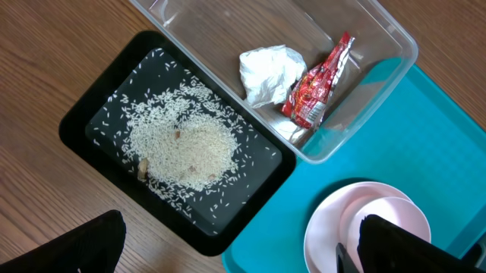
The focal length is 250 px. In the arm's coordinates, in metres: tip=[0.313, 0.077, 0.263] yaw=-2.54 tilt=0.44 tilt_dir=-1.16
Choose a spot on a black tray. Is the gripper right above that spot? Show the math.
Black tray: at (85, 118)
Going straight down, the gripper lands at: (226, 156)
Gap right in the picture ≈ -0.195 m
Gap up in the picture ≈ 0.053 m
Picture right, in the arm's axes = (cos(yaw), sin(yaw)) = (cos(-2.54), sin(-2.54)) = (-0.824, -0.566)
Picture up, in the arm's axes = (-sin(yaw), cos(yaw)) = (0.566, -0.824)
Move = gap right × picture right + gap up × picture up = -0.195 × (-0.824, -0.566) + 0.053 × (0.566, -0.824) = (0.191, 0.067) m
Goal = tip + move = (0.313, 0.077) + (0.191, 0.067) = (0.504, 0.144) m
Distance to move = √(0.191² + 0.067²) = 0.202 m
Lined up (within 0.02 m)? 0.202 ≥ 0.02, so no
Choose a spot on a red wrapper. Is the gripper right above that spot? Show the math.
Red wrapper: at (304, 106)
Going straight down, the gripper lands at: (226, 156)
Gap right in the picture ≈ 0.105 m
Gap up in the picture ≈ 0.072 m
Picture right, in the arm's axes = (cos(yaw), sin(yaw)) = (cos(-2.54), sin(-2.54)) = (-0.824, -0.566)
Picture up, in the arm's axes = (-sin(yaw), cos(yaw)) = (0.566, -0.824)
Move = gap right × picture right + gap up × picture up = 0.105 × (-0.824, -0.566) + 0.072 × (0.566, -0.824) = (-0.046, -0.119) m
Goal = tip + move = (0.313, 0.077) + (-0.046, -0.119) = (0.267, -0.042) m
Distance to move = √((-0.046)² + (-0.119)²) = 0.128 m
Lined up (within 0.02 m)? 0.128 ≥ 0.02, so no
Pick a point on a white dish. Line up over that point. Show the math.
White dish: at (321, 239)
Going straight down, the gripper lands at: (226, 156)
Gap right in the picture ≈ 0.144 m
Gap up in the picture ≈ -0.127 m
Picture right, in the arm's axes = (cos(yaw), sin(yaw)) = (cos(-2.54), sin(-2.54)) = (-0.824, -0.566)
Picture up, in the arm's axes = (-sin(yaw), cos(yaw)) = (0.566, -0.824)
Move = gap right × picture right + gap up × picture up = 0.144 × (-0.824, -0.566) + (-0.127) × (0.566, -0.824) = (-0.191, 0.023) m
Goal = tip + move = (0.313, 0.077) + (-0.191, 0.023) = (0.122, 0.100) m
Distance to move = √((-0.191)² + 0.023²) = 0.192 m
Lined up before moving (within 0.02 m)? 0.192 ≥ 0.02, so no
